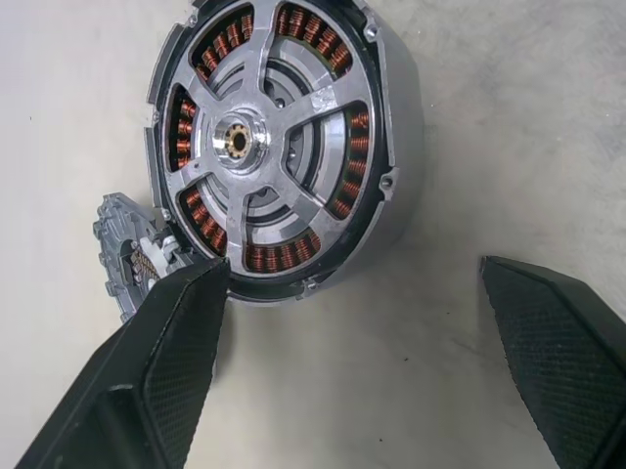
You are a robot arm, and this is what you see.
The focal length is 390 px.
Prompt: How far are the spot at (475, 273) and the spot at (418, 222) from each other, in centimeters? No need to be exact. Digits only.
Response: 2

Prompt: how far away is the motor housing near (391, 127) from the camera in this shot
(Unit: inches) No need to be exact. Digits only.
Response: 3

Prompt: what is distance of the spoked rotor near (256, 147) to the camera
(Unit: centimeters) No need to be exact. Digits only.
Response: 10

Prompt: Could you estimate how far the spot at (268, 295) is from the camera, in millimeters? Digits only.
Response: 107

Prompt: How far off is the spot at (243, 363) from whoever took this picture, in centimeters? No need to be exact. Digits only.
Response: 15

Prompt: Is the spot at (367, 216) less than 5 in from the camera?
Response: Yes

